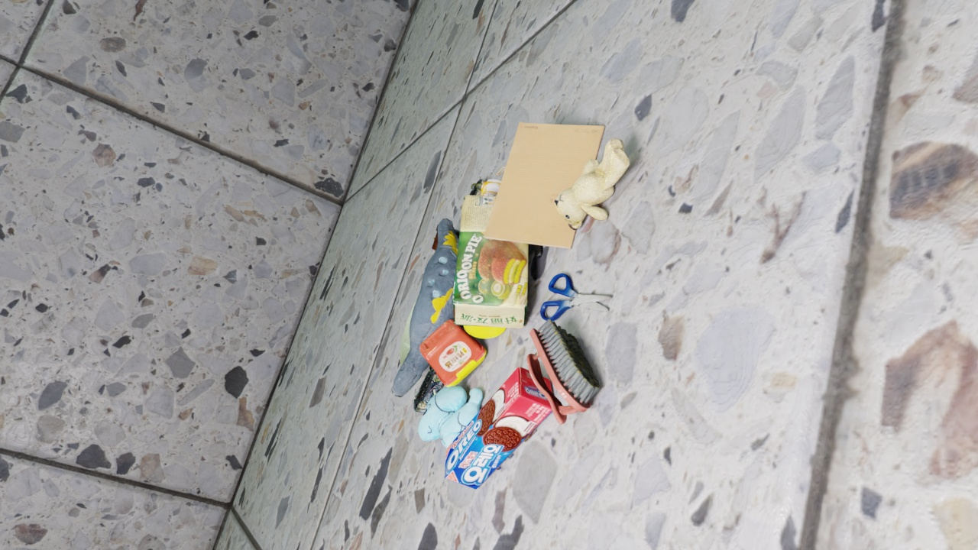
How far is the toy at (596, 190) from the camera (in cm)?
99.1
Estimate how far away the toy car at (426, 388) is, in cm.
129.9
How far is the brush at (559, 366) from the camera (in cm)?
87.9
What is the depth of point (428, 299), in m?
1.217
